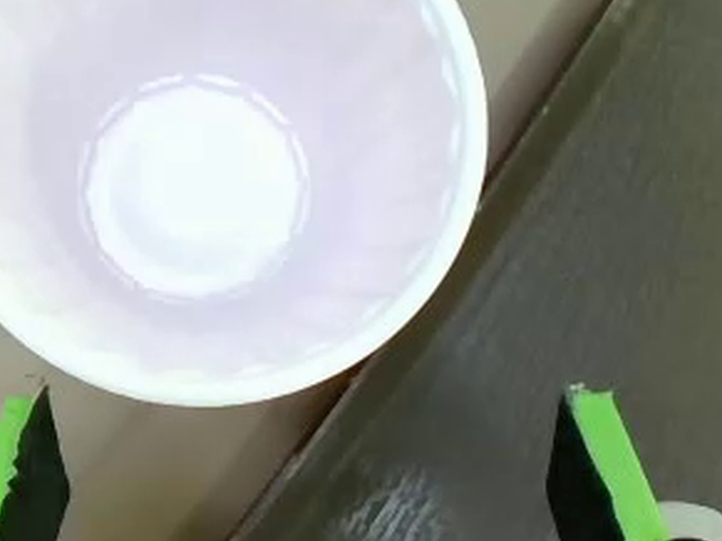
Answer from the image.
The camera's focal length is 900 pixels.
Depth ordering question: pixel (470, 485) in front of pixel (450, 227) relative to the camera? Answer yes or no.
no
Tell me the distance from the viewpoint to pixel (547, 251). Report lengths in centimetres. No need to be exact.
27 cm
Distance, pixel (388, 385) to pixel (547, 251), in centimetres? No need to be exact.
6 cm
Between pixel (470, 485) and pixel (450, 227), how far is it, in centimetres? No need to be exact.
13 cm
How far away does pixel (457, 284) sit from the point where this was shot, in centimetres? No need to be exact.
26 cm
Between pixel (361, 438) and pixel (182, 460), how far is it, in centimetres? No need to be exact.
5 cm
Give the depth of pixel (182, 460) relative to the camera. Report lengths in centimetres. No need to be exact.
25 cm
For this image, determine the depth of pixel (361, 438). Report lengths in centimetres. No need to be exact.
25 cm
